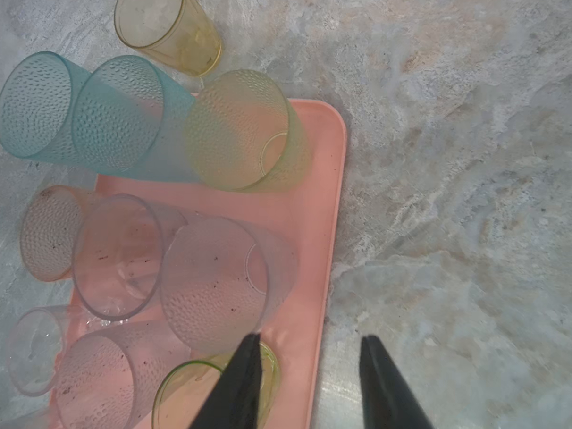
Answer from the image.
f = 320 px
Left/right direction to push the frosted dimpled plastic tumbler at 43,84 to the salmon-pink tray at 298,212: right.
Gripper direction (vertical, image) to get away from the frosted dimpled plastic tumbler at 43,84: down.
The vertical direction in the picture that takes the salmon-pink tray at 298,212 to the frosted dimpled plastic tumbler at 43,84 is up.
